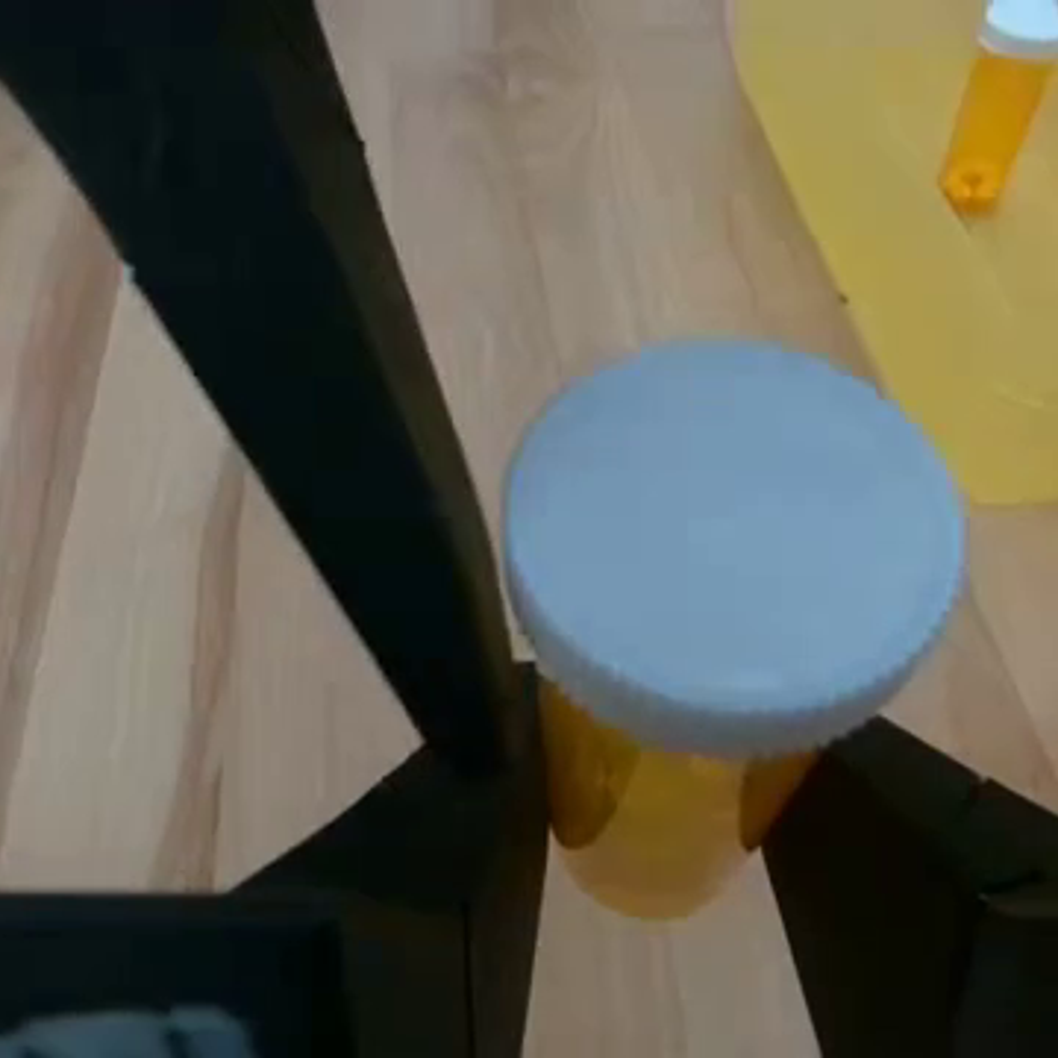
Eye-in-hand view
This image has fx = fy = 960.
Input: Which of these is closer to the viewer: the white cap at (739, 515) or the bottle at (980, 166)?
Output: white cap
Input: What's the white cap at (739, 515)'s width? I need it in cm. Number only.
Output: 2.6
